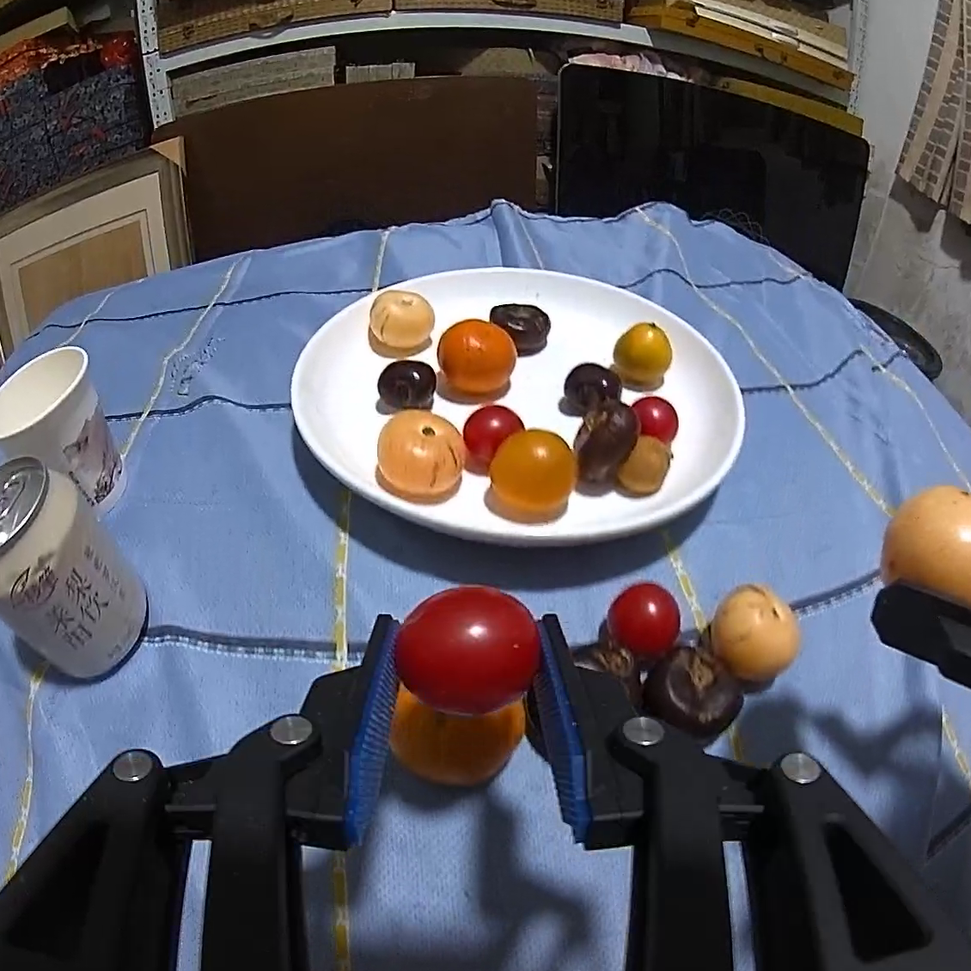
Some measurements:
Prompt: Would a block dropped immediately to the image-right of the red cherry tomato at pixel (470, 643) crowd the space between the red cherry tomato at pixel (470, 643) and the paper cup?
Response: No.

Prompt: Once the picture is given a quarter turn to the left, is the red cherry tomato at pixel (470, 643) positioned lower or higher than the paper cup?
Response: Higher.

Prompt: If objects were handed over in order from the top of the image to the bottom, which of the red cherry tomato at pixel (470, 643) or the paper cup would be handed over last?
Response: The red cherry tomato.

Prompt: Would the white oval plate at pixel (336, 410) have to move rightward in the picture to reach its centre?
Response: Yes.

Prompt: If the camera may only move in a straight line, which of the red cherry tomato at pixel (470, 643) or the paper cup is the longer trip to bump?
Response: The paper cup.

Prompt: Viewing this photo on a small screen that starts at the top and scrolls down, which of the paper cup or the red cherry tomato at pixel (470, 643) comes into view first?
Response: The paper cup.

